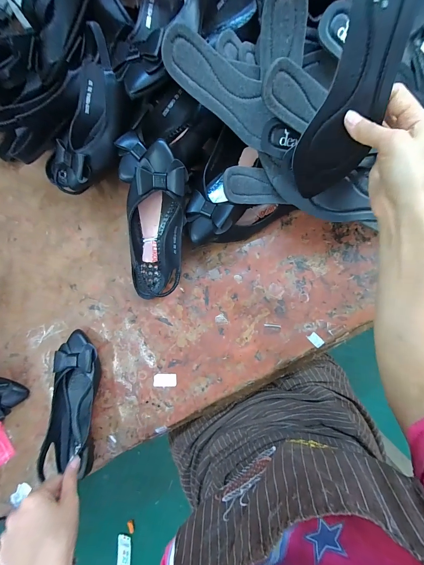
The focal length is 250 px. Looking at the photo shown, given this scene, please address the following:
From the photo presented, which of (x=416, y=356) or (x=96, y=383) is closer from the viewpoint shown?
(x=416, y=356)

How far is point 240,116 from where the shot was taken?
1.113 ft

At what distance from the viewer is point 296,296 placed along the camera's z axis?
42.6 centimetres

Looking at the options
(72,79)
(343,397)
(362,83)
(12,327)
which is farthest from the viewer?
(12,327)

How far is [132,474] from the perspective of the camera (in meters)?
1.156

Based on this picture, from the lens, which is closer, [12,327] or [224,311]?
[224,311]

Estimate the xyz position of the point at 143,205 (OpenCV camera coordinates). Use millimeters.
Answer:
(-110, -125, 401)

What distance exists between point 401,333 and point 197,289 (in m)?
0.297

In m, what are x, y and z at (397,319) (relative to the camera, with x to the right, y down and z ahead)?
(0.209, 0.042, 0.282)

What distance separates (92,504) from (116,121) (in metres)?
1.473

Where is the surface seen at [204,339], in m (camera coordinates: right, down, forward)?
(-0.014, 0.100, 0.438)

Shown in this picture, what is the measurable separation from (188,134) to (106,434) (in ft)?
1.716

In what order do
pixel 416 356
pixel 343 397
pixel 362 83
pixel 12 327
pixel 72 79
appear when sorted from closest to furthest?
1. pixel 362 83
2. pixel 416 356
3. pixel 72 79
4. pixel 343 397
5. pixel 12 327

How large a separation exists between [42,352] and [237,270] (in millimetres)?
403

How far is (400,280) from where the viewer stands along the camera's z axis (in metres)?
0.271

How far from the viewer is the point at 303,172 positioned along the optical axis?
31.9cm

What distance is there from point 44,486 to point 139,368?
18.8 cm

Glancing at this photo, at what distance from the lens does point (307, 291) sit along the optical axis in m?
0.425

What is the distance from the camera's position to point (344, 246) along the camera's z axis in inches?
16.70

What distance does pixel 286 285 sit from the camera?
430mm

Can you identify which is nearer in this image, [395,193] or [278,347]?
[395,193]

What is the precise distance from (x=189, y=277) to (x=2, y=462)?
497 mm

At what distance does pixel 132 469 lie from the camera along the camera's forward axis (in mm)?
1160
